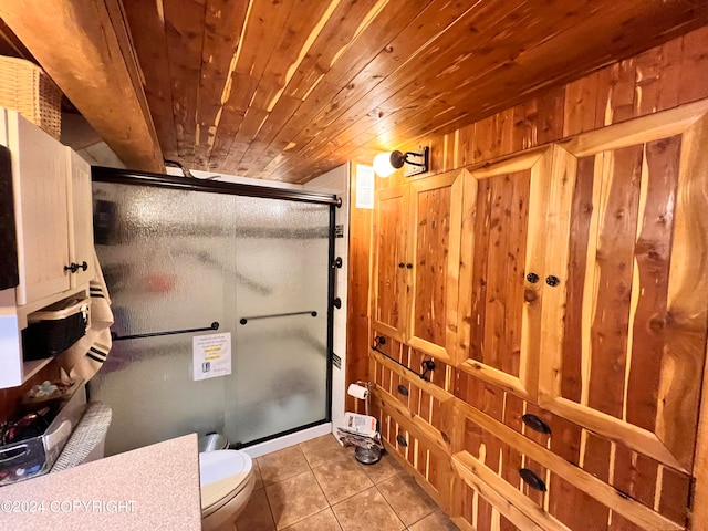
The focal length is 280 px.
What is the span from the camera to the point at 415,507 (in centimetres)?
163

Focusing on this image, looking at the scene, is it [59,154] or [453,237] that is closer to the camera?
[59,154]

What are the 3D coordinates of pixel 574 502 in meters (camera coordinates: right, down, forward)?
(0.80, 0.86, 1.01)

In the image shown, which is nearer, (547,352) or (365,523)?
(547,352)

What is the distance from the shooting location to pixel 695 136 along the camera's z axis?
29.7 inches

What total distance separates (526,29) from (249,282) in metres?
1.88

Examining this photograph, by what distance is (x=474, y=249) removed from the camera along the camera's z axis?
1357 mm

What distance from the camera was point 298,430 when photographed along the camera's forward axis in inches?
86.8

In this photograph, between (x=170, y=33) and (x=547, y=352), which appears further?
(x=547, y=352)

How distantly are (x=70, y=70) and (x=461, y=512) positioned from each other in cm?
235

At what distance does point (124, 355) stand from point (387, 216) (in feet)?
6.00

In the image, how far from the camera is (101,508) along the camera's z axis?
778 mm

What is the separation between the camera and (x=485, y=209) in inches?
51.4

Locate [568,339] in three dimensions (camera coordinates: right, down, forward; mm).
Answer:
(789, 271, 1028)

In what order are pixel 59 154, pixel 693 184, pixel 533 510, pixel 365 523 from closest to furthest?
pixel 693 184 < pixel 59 154 < pixel 533 510 < pixel 365 523

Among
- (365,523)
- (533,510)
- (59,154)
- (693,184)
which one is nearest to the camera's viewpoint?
(693,184)

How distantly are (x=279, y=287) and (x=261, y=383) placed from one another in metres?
0.73

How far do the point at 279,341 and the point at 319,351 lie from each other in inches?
14.2

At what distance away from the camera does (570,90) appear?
1.01 meters

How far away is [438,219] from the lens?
154 cm

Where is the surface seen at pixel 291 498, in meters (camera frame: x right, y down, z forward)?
(-0.38, 1.41, 1.69)

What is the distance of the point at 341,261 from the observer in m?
2.20

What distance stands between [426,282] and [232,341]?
4.50 ft
